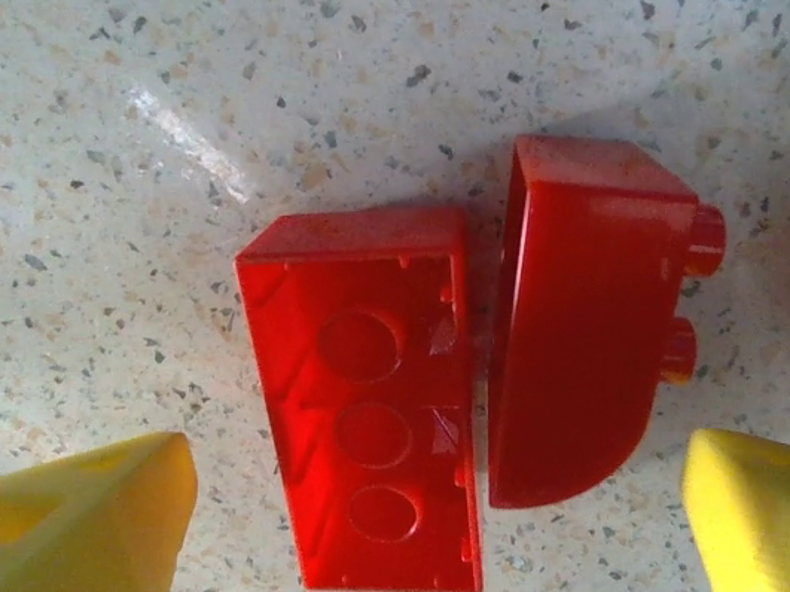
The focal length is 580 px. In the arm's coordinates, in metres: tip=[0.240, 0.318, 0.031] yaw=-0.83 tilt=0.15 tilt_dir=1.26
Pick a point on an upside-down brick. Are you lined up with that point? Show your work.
Upside-down brick: at (374, 454)
Going straight down, the gripper lands at: (436, 460)
Gap right in the picture ≈ -0.009 m
Gap up in the picture ≈ 0.002 m
Picture right, in the arm's axes = (cos(yaw), sin(yaw)) = (cos(-0.83), sin(-0.83)) = (0.675, -0.738)
Picture up, in the arm's axes = (-sin(yaw), cos(yaw)) = (0.738, 0.675)
Move = gap right × picture right + gap up × picture up = -0.009 × (0.675, -0.738) + 0.002 × (0.738, 0.675) = (-0.005, 0.008) m
Goal = tip + move = (0.240, 0.318) + (-0.005, 0.008) = (0.235, 0.326) m
Distance to move = √((-0.005)² + 0.008²) = 0.009 m
Lined up (within 0.02 m)? 0.009 < 0.02, so yes
